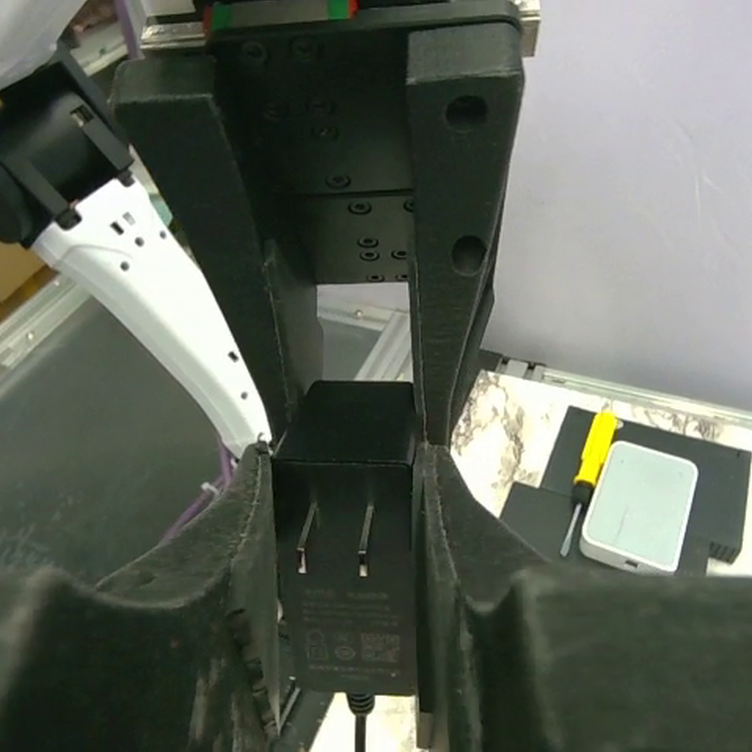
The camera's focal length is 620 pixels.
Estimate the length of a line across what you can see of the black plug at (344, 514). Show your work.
Actual span ≈ 8.1 cm
Opposite edges: (343, 690), (346, 381)
Span in pixels = sqrt((346 - 343)^2 + (690 - 381)^2) = 309 px
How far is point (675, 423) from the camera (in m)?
0.59
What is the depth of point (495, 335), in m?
0.70
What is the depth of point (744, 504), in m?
0.49
